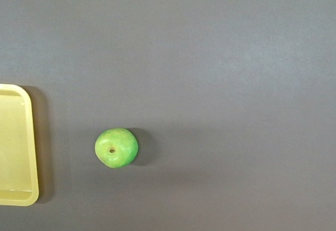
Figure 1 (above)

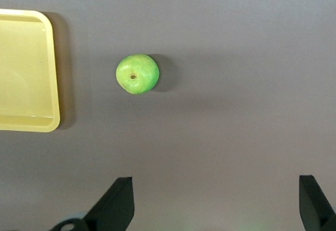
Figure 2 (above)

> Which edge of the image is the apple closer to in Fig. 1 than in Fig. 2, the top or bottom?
bottom
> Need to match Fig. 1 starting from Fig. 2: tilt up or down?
up
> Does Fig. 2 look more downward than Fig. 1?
yes
